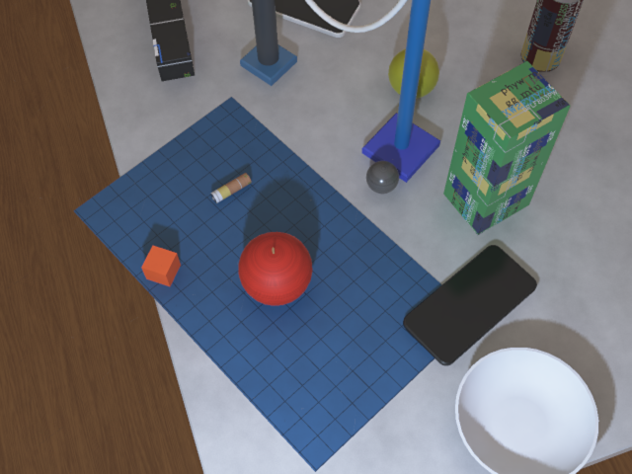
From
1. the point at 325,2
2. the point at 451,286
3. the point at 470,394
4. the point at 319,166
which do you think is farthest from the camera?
the point at 325,2

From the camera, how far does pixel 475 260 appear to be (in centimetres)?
96.8

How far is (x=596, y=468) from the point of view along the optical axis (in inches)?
69.85

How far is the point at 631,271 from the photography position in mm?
969

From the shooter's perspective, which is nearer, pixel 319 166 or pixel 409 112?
pixel 409 112

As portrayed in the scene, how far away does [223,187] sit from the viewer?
101.2 centimetres

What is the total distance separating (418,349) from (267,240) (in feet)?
0.67

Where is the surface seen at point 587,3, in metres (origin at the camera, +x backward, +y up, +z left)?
(-1.165, 0.324, -0.376)

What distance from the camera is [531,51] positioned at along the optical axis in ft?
3.55

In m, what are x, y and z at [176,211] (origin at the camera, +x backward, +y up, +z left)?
(-1.012, 0.030, 0.168)

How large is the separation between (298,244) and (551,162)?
0.35m

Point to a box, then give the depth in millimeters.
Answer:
(504, 145), 835 millimeters

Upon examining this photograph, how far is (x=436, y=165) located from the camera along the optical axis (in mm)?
1041

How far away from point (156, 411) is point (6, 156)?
0.81 meters

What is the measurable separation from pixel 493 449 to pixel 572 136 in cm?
42.0

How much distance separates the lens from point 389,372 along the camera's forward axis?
913mm

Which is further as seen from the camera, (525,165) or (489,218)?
(489,218)

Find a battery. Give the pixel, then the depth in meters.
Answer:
(231, 188), 1.012 meters

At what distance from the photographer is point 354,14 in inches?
45.27
